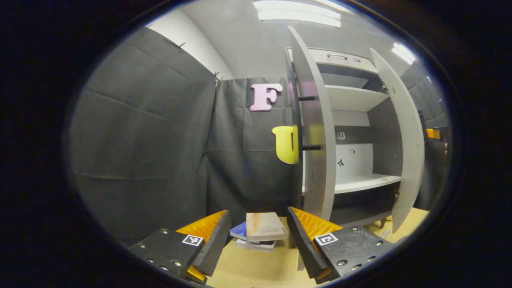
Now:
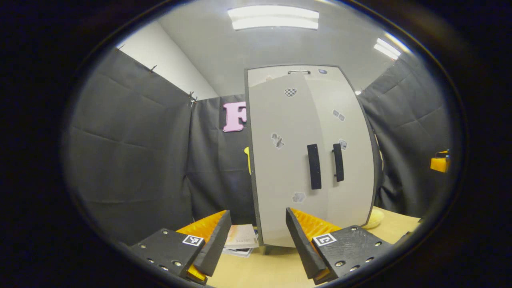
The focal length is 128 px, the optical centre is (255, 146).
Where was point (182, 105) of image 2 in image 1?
[206, 83]
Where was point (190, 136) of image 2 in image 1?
[213, 111]
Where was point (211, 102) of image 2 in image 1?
[237, 82]
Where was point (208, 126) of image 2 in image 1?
[233, 104]
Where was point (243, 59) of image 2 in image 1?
[265, 49]
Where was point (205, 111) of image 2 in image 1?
[231, 90]
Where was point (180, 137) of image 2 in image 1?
[204, 111]
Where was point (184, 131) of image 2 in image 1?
[208, 106]
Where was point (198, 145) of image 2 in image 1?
[220, 119]
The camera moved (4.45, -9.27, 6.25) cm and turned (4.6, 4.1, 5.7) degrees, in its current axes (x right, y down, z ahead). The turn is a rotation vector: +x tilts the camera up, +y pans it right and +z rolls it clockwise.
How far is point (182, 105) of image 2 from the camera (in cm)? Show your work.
In image 1: (206, 83)
Lens distortion: too large to triangulate
Depth by eye ≈ 67.3 cm
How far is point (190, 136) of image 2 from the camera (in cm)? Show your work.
In image 1: (213, 111)
Lens distortion: too large to triangulate
Depth by eye ≈ 68.5 cm
